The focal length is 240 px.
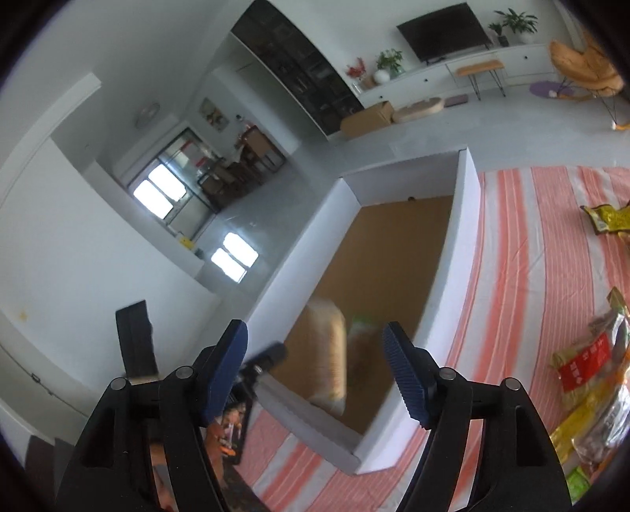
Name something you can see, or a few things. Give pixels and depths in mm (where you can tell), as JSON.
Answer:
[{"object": "green-topped packet", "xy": [364, 335], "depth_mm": 348}, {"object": "bar", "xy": [327, 355]}, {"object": "red-and-white striped cloth", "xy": [524, 276]}]

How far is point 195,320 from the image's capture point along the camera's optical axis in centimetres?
196.7

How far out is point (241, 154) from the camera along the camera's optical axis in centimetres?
380.1

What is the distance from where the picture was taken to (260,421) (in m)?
0.351

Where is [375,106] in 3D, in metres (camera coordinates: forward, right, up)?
(2.258, 0.705, 1.724)

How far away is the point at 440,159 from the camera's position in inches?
13.37

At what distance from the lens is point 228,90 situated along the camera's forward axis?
322.9cm

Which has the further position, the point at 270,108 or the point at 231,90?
the point at 270,108

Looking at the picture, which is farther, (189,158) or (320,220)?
(189,158)

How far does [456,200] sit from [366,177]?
256 mm

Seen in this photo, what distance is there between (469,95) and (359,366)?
268.4 centimetres

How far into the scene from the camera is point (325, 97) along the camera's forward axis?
8.881 feet

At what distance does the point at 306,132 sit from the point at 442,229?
4266 millimetres

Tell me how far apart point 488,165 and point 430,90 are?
57.45 inches

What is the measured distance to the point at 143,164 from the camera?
11.850ft

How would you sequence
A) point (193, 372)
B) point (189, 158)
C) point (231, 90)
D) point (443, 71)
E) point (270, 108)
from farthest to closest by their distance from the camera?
1. point (189, 158)
2. point (270, 108)
3. point (231, 90)
4. point (443, 71)
5. point (193, 372)

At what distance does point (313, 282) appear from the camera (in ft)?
1.612

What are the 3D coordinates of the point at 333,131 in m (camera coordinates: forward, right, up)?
(3.137, 0.301, 1.853)
